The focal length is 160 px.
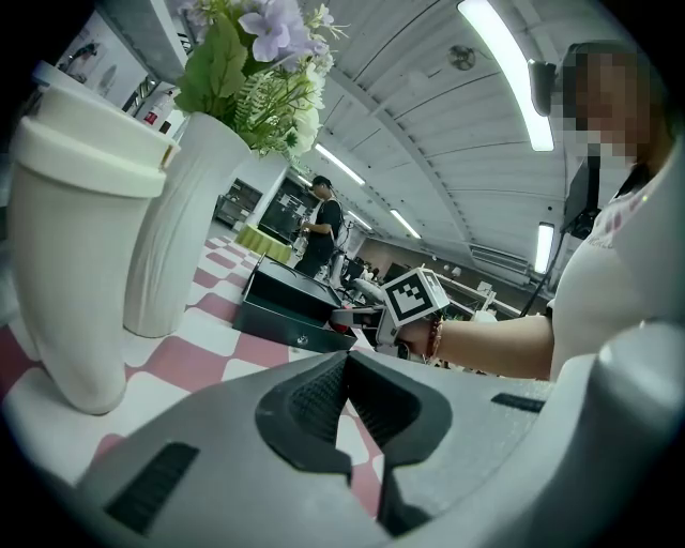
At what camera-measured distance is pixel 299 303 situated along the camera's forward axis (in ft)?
1.277

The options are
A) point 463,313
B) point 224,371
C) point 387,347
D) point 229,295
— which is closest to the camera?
point 224,371

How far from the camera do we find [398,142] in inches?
71.73

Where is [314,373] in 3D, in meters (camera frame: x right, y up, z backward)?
(-0.016, -0.055, -0.078)

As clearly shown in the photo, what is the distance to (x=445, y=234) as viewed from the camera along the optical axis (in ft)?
12.658

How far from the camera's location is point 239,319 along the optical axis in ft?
0.733

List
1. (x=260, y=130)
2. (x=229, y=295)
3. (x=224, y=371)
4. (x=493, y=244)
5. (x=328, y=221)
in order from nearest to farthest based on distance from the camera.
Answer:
1. (x=260, y=130)
2. (x=224, y=371)
3. (x=229, y=295)
4. (x=328, y=221)
5. (x=493, y=244)

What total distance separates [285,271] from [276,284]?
9.7cm

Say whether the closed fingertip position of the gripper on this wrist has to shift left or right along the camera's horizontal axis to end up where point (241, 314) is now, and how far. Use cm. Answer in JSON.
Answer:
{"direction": "left", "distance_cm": 16.8}

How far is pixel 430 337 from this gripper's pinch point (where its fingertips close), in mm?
154

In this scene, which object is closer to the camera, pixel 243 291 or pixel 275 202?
pixel 243 291

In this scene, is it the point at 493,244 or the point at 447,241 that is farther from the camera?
the point at 447,241

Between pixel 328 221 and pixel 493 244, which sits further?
pixel 493 244

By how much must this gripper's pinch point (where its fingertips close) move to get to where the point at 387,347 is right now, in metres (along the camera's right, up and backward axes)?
(0.057, -0.059, -0.113)

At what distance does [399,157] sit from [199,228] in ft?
10.395

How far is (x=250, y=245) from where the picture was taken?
153.7cm

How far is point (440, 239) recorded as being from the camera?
12.872 feet

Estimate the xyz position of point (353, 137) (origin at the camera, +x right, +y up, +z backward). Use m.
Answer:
(0.174, 2.480, -2.481)

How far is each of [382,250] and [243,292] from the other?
4.899 m

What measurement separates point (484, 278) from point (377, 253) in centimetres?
306.5

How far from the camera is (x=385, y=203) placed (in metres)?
4.288

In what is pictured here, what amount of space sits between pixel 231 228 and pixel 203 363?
4.890 m

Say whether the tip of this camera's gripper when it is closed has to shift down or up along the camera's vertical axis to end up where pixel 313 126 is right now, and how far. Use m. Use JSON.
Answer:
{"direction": "up", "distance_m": 0.225}

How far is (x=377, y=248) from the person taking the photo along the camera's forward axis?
5.074 metres

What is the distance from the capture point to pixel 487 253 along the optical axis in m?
2.829

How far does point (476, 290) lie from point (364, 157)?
3.782 metres

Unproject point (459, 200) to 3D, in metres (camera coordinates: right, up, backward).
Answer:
(2.063, 1.270, -2.398)
